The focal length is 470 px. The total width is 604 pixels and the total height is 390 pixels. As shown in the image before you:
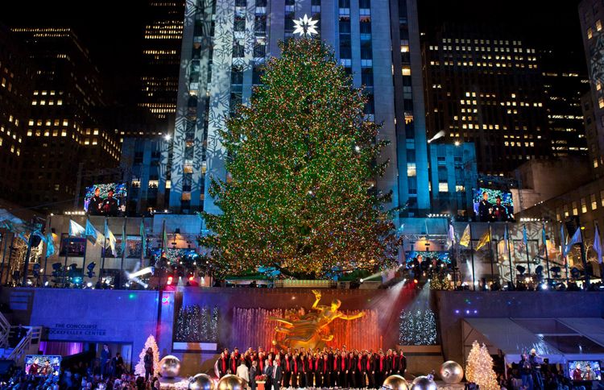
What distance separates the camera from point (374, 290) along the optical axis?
81.6ft

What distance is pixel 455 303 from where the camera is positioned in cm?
2431

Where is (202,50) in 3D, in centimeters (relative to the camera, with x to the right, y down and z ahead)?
(-1382, -2009, 6519)

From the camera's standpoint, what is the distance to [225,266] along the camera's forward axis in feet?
94.2

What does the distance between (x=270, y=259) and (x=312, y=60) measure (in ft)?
42.5

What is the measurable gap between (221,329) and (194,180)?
38.1 m

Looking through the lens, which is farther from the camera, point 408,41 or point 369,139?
point 408,41

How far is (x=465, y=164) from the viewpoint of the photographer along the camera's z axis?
68875 mm

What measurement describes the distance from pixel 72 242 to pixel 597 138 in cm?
8139

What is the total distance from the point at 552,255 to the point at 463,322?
120 ft

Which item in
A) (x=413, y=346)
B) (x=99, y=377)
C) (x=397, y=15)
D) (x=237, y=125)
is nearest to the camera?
(x=99, y=377)

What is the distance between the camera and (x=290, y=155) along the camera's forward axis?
2841 cm

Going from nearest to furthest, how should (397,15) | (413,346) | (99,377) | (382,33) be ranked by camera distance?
(99,377) < (413,346) < (382,33) < (397,15)

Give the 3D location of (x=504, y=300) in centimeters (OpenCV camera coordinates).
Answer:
(1053, 550, 2438)

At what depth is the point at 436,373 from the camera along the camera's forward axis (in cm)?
2275

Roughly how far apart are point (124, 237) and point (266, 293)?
12.3 meters

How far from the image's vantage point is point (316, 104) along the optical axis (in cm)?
2930

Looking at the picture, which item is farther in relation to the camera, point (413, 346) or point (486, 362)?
point (413, 346)

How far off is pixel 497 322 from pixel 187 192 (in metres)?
48.9

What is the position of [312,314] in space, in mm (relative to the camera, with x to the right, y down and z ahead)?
(528, 5809, 22781)

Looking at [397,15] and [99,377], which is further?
[397,15]

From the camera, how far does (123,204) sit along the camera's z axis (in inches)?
2239

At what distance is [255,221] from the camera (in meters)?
26.9
